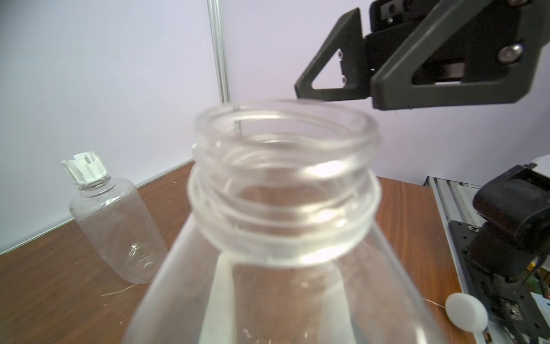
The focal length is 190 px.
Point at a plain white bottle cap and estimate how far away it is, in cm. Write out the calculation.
Position in the image: (465, 308)
Edges: (459, 327), (474, 297)
Apparent span = sqrt((474 - 459)**2 + (327 - 297)**2) = 34 px
Actual span ~ 4.0 cm
Depth = focal length * actual span / apparent span = 190 * 4.0 / 34 = 22.4 cm
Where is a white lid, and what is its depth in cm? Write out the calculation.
Position in the image: (86, 170)
Edges: (78, 154), (91, 182)
Apparent span = sqrt((91 - 78)**2 + (182 - 154)**2) = 31 px
Actual span ~ 3.4 cm
Depth = focal length * actual span / apparent span = 190 * 3.4 / 31 = 20.8 cm
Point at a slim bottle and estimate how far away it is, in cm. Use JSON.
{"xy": [109, 211], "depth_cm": 23.6}
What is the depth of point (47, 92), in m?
0.357
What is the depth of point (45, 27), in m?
0.335
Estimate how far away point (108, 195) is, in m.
0.234
